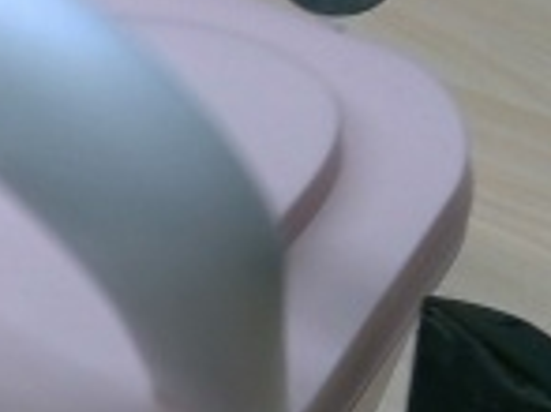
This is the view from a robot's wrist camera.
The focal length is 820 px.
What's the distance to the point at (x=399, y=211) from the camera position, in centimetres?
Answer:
Approx. 16.4 cm
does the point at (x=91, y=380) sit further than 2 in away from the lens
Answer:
Yes
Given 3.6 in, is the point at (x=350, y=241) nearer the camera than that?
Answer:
No
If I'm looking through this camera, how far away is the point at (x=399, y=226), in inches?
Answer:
Approx. 6.3 in
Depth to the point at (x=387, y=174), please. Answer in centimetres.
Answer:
Approx. 17.2 cm
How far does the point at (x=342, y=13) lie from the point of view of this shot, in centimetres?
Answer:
Approx. 38.8 cm
